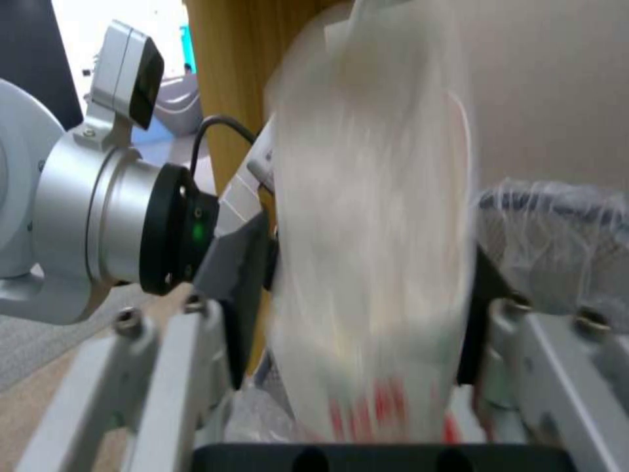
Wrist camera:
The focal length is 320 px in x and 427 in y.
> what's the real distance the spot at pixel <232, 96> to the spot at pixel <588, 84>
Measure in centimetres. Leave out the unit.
80.9
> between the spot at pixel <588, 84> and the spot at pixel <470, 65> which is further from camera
spot at pixel <470, 65>
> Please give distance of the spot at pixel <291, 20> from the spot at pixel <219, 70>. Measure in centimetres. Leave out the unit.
23.0
